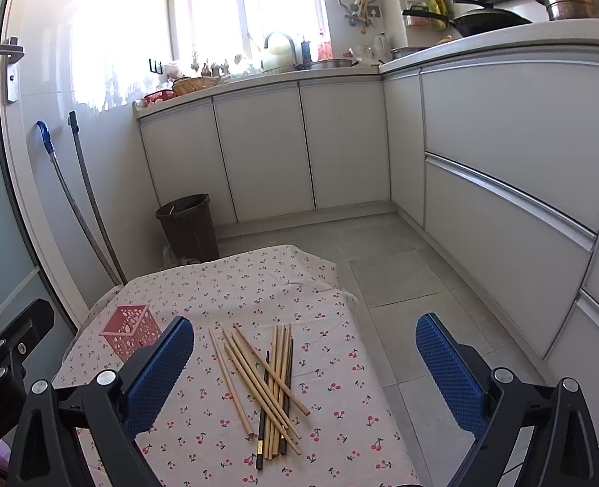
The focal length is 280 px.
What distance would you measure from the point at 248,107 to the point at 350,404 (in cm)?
122.3

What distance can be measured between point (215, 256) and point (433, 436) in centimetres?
113.2

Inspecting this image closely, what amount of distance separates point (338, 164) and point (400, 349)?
3.039 feet

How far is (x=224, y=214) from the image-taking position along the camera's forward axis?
1.391 m

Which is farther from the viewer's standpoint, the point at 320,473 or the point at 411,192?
the point at 411,192

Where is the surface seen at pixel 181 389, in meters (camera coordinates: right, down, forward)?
(-0.185, 0.227, 0.362)

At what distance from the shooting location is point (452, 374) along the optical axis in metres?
0.077

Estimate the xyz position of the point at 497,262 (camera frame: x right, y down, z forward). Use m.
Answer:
(0.532, 0.053, 0.609)

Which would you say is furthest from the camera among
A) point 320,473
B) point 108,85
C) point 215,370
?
point 108,85

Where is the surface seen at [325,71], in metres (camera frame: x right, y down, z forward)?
(0.115, -0.787, 1.092)

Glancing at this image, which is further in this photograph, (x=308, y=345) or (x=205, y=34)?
(x=205, y=34)

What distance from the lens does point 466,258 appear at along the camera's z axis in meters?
0.778

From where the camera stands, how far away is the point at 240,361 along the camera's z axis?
0.399m

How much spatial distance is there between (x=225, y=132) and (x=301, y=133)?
359 mm

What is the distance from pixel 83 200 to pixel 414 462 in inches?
46.45

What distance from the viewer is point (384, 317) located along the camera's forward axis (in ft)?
2.629

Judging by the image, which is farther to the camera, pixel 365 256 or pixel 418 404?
pixel 365 256

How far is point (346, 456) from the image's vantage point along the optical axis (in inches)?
9.74

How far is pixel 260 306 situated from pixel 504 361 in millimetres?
645

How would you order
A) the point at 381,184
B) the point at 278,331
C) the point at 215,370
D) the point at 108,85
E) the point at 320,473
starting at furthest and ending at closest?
1. the point at 381,184
2. the point at 108,85
3. the point at 278,331
4. the point at 215,370
5. the point at 320,473

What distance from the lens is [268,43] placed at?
125.8 cm

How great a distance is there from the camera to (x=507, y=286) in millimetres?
569

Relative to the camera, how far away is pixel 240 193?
1.344 m
